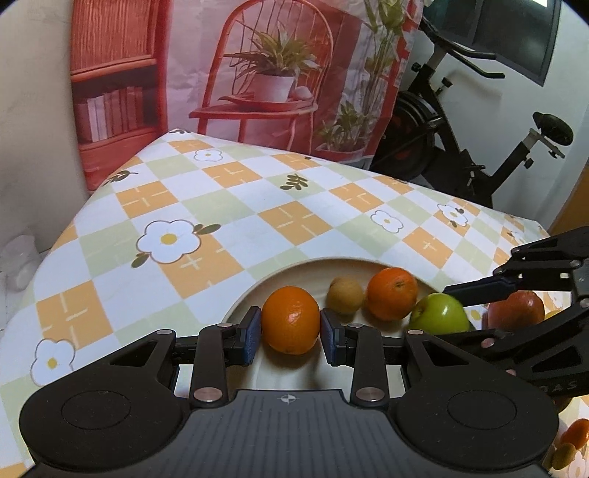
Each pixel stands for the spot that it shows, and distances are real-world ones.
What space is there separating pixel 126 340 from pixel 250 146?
338 mm

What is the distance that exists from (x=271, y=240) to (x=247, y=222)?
0.103 ft

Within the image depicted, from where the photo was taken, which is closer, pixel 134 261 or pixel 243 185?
pixel 134 261

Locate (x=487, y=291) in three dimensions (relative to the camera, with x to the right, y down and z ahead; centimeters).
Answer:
(13.9, 2.9, 15.4)

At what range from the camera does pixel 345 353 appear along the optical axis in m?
0.106

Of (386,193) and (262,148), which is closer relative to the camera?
(386,193)

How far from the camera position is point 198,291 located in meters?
0.191

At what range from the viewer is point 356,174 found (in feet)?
1.309

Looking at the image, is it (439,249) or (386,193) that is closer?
(439,249)

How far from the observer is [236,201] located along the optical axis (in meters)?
0.282

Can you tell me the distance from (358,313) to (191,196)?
0.660ft

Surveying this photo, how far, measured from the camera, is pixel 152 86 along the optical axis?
18.37 inches

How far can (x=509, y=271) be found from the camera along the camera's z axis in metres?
0.145

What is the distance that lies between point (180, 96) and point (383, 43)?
2.670ft

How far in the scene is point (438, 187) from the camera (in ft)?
4.023

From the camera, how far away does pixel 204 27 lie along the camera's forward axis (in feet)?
1.453

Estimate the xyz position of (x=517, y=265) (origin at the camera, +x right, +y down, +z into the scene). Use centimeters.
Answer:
(15.9, 1.1, 14.2)
